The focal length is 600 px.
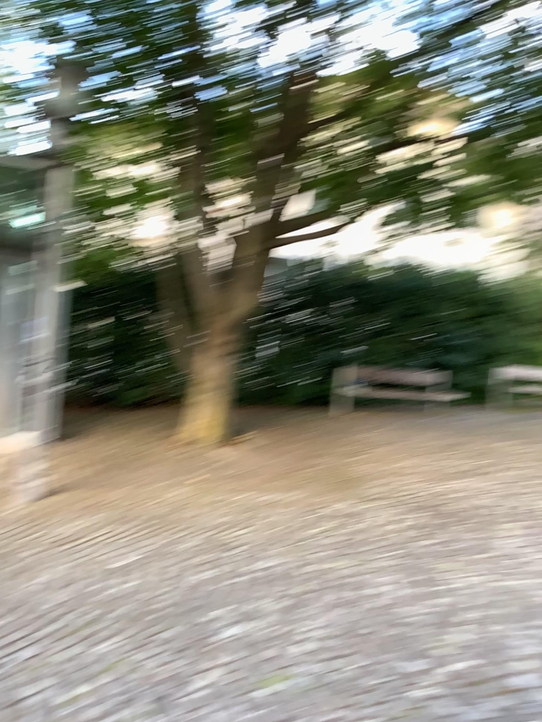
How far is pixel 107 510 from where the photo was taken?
14.4ft

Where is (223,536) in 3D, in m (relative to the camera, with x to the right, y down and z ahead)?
(-0.30, 1.19, 3.88)

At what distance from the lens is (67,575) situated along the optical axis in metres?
3.21

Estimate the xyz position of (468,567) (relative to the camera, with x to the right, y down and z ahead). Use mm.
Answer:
(1107, 1192, 3336)

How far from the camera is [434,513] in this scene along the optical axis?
14.3ft

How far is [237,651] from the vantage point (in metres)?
2.42

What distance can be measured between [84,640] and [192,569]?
86 centimetres

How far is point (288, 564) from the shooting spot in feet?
11.1

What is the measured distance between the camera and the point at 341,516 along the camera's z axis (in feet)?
14.2

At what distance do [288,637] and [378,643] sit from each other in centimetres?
38

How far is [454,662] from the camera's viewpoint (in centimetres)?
234

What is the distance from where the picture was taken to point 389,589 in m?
3.03

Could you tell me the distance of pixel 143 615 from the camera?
2732 mm

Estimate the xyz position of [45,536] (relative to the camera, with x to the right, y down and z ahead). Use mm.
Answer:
(-1447, 1178, 3855)
